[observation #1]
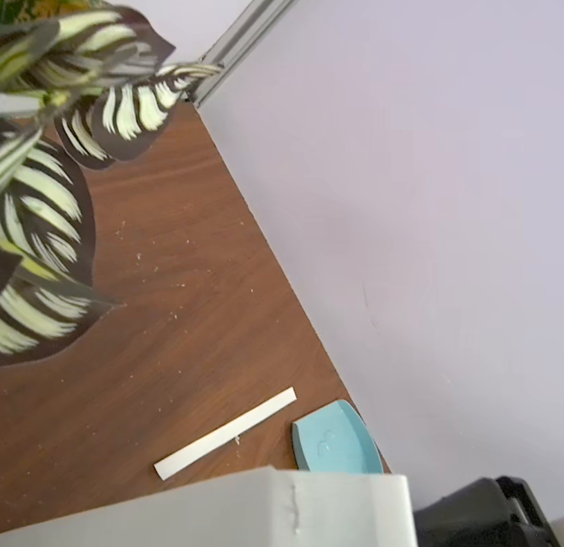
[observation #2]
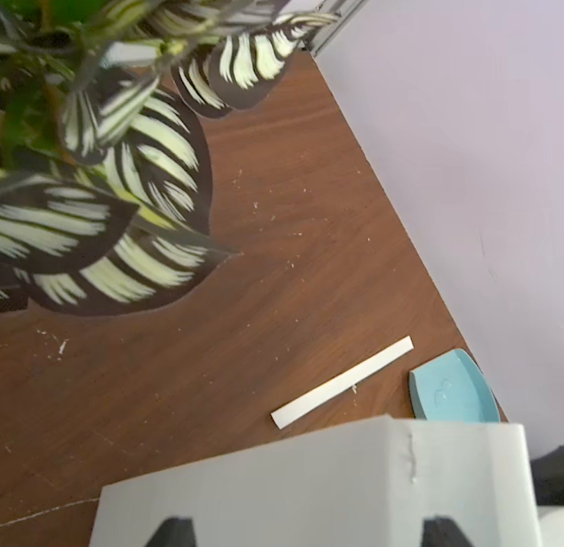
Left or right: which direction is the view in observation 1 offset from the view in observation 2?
Right.
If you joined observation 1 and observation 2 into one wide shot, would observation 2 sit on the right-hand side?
No.
